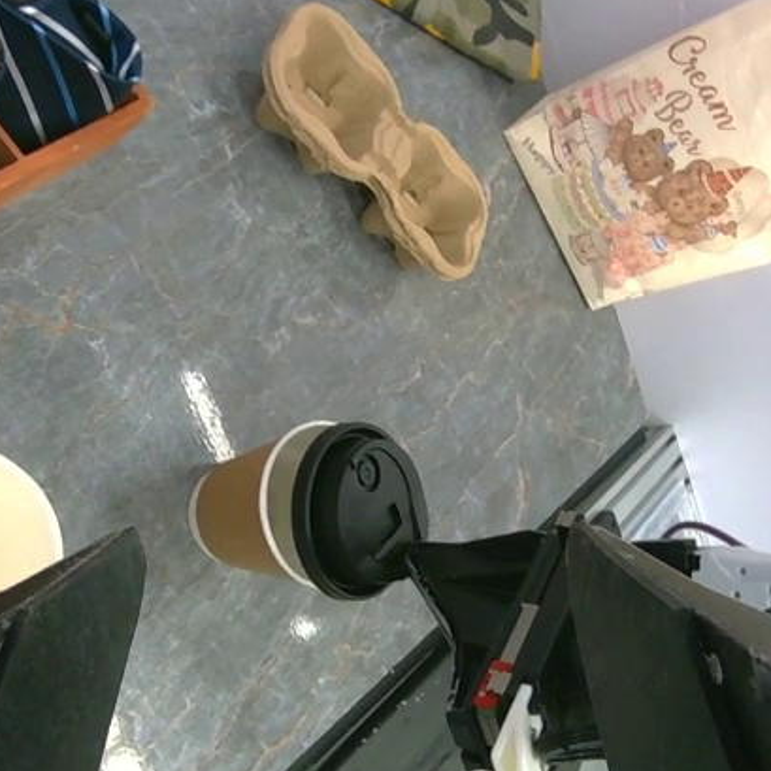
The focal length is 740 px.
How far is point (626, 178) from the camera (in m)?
0.676
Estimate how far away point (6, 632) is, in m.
0.093
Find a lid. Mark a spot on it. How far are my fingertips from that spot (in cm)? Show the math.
Where the fingertips would meet: at (353, 542), depth ≈ 14.9 cm
Lid: at (360, 517), depth ≈ 35.3 cm
Forward = object depth - fingertip depth = 35.3 - 14.9 = 20.4 cm
Right of the fingertips ≈ 0.2 cm
Down from the fingertips ≈ 1.4 cm
Total distance = √(forward² + right² + down²) = √(20.4² + 0.2² + 1.4²) = 20.4 cm
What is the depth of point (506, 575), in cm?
32.3
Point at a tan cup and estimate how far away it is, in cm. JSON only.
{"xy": [240, 513], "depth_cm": 37.7}
